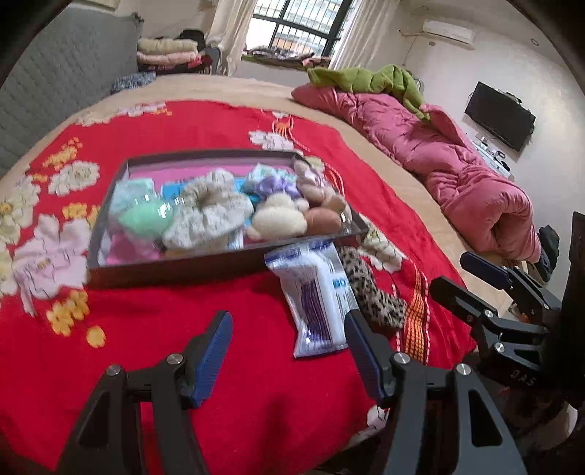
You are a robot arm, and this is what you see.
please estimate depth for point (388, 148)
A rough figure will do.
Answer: 76 centimetres
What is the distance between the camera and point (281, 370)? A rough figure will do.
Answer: 17 centimetres
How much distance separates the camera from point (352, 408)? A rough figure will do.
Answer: 16 centimetres
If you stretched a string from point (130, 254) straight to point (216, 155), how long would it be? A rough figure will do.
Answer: 23 centimetres
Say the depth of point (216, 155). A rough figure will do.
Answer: 33 centimetres
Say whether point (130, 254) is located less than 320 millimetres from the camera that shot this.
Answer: Yes
